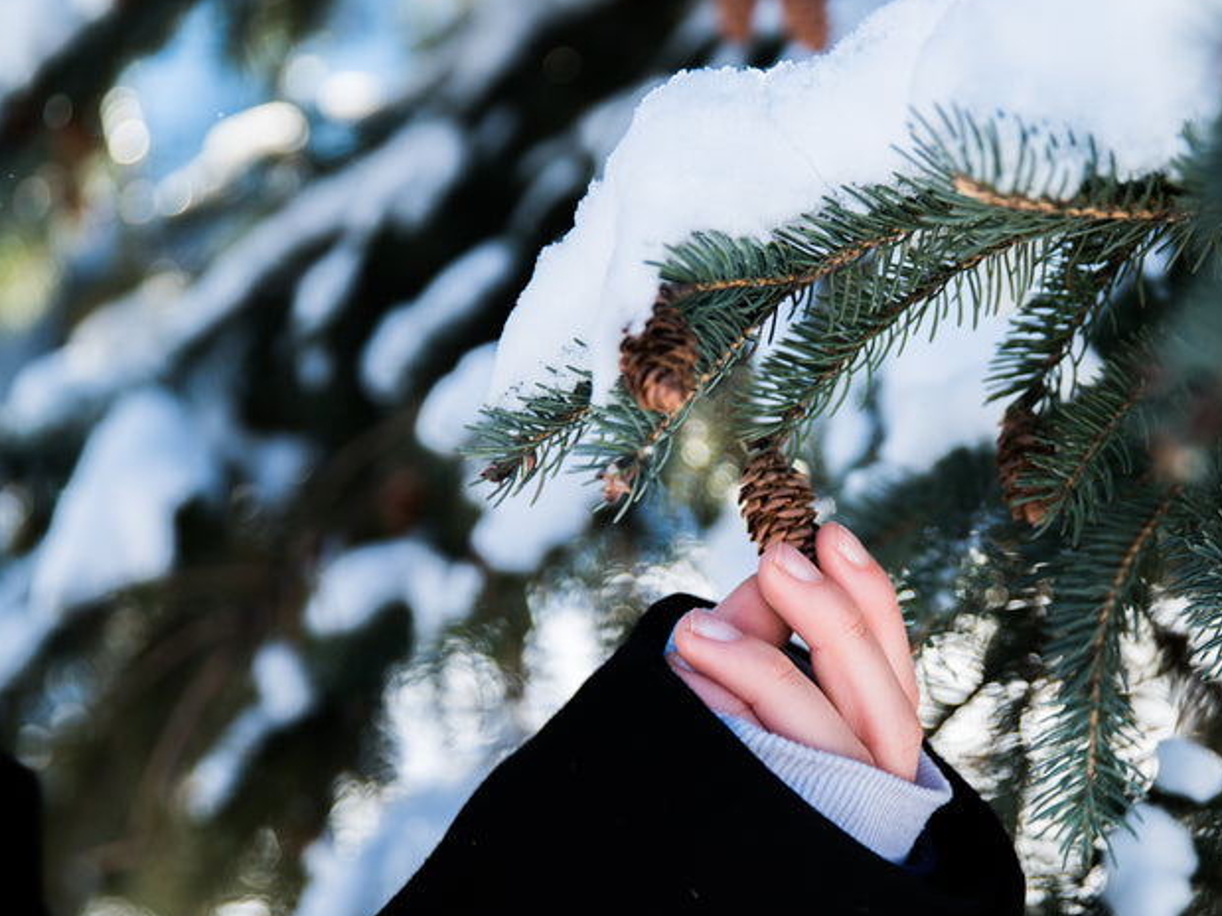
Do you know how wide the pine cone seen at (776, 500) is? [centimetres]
2.5 centimeters.
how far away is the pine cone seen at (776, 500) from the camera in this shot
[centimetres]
48.5 centimeters.
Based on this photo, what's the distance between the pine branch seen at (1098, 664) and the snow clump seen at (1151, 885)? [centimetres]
13.9 centimeters.
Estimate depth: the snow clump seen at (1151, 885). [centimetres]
63.1 centimeters.
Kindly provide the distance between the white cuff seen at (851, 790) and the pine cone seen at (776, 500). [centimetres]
9.8 centimeters.
